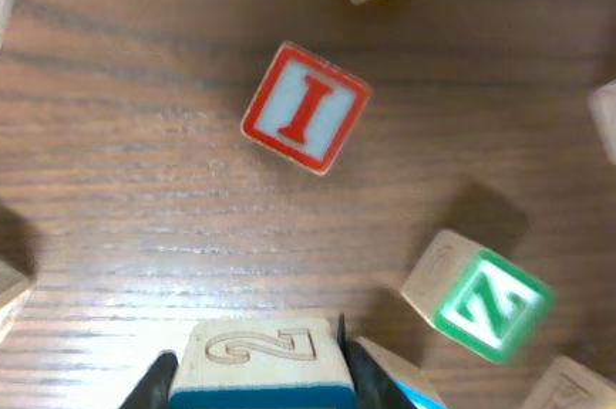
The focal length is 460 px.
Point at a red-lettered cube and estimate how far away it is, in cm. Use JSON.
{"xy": [310, 100], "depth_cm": 13.5}
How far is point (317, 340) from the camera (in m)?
0.091
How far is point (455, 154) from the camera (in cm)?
16.8
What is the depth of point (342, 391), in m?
0.072
